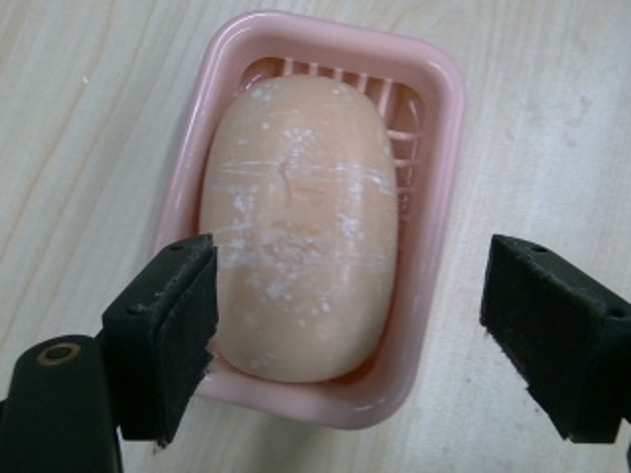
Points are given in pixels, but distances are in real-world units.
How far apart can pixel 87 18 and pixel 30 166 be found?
6.4 cm

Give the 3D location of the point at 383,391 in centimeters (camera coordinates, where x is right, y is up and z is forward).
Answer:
(2.0, -4.4, 12.3)

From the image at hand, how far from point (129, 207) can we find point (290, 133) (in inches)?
3.14

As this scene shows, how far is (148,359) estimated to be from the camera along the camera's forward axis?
0.07 m

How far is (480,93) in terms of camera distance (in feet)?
0.55

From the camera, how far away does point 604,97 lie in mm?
168

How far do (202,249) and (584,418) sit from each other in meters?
0.07

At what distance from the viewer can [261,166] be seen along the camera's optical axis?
118 mm

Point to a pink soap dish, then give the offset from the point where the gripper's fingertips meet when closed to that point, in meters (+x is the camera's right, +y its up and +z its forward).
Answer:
(432,148), offset (0.028, 0.035, 0.022)

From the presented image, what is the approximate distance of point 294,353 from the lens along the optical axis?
11.6 centimetres

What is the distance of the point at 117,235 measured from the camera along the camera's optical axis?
162mm

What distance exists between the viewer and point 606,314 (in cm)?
6.5

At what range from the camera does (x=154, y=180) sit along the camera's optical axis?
164 millimetres

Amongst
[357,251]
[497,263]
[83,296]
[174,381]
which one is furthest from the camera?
[83,296]

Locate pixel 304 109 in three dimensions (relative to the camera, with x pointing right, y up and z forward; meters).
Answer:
(-0.003, 0.036, 0.122)

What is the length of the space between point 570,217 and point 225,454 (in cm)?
15.5

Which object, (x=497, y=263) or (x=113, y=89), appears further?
(x=113, y=89)

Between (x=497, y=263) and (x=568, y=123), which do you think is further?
(x=568, y=123)
